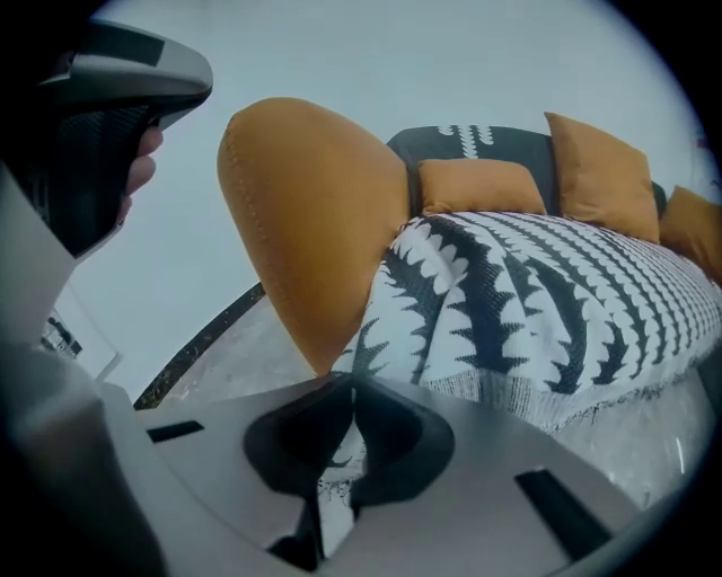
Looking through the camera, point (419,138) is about 42.6 centimetres away.
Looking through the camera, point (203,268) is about 64.4 centimetres away.
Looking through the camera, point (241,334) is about 72.0 centimetres away.
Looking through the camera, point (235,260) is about 79.1 centimetres away.
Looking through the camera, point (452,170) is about 35.4 centimetres away.
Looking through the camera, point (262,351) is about 62.0 centimetres away.
